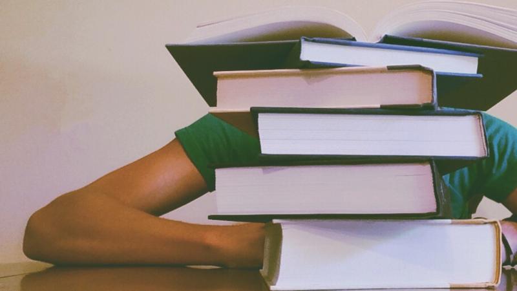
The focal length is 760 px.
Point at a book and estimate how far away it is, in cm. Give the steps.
Location: (331, 191)
Edges: (214, 191), (445, 189)
Span in pixels = √((445 - 214)² + (191 - 189)²) = 231 px
Actual span ≈ 17.5 cm
Distance = focal length × actual span / span in pixels = 760 × 17.5 / 231 = 57.6 cm
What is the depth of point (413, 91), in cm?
57.1
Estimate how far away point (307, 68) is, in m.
0.579
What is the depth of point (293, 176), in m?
0.575
